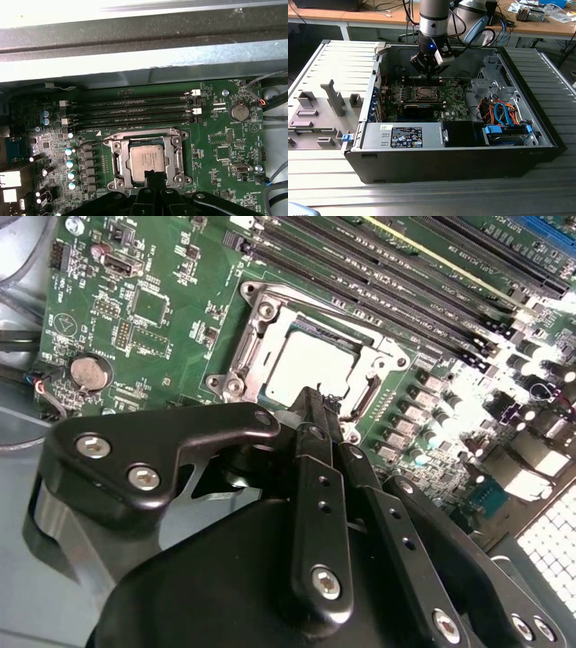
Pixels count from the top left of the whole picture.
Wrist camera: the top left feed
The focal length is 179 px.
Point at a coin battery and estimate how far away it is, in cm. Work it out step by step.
Location: (239, 111)
Edge pixels: (228, 111), (249, 111)
Apparent span = 249 − 228 = 21 px
Physical span ≈ 2.3 cm
Distance = focal length × physical span / apparent span = 179 × 2.3 / 21 = 19.6 cm
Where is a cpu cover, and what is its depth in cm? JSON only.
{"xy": [117, 155], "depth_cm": 21.2}
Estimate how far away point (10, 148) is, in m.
0.205
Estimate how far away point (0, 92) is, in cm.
16.1
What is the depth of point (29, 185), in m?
0.210
